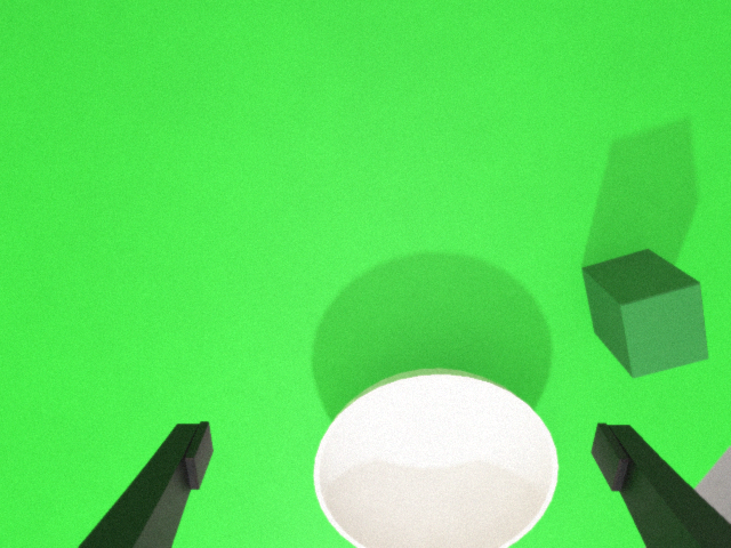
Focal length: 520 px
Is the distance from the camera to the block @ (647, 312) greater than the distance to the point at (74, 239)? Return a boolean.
False
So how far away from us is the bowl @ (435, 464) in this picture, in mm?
The estimated depth of the bowl @ (435, 464) from the camera is 352 millimetres.
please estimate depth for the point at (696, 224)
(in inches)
Along the camera's viewing axis, the point at (696, 224) is 11.6 inches out.
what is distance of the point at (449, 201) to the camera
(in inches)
The point at (449, 201) lies at roughly 11.5 inches from the camera.
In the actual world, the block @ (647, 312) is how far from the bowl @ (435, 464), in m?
distance from the block @ (647, 312) to the bowl @ (435, 464) is roughly 0.172 metres
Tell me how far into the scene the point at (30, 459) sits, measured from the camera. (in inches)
Measured from the camera, the point at (30, 459) is 14.2 inches away.
